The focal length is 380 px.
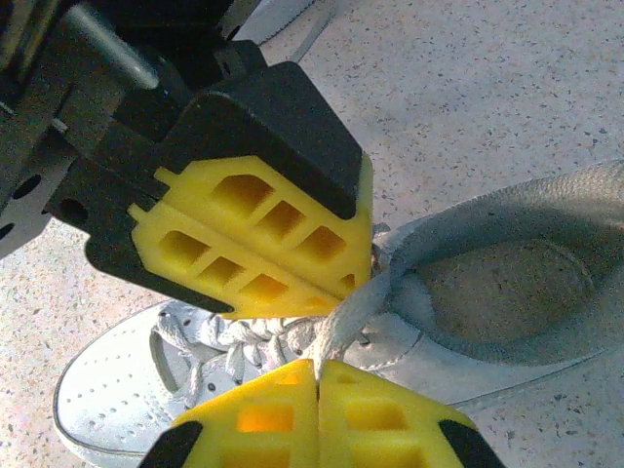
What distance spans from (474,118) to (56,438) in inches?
13.28

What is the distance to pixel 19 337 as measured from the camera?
0.261 metres

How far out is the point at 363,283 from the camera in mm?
103

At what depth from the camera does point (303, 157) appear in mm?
72

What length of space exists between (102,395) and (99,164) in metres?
0.150

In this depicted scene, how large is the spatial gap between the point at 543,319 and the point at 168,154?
18.7cm

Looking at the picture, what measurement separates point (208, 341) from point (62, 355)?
16.1 centimetres

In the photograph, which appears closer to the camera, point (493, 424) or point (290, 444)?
point (290, 444)

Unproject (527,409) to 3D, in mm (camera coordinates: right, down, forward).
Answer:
(110, 88, 193)

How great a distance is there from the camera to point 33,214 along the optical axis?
0.291 feet

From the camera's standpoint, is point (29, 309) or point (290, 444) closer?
point (290, 444)

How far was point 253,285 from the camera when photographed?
0.100 metres

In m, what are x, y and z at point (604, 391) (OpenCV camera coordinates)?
(0.147, 0.077, 0.190)

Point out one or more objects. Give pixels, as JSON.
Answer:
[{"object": "lace", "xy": [349, 315]}]

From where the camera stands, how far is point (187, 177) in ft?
0.241

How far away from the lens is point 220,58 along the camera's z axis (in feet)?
0.295

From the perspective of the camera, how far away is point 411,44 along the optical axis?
11.43 inches

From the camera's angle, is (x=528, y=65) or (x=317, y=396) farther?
(x=528, y=65)
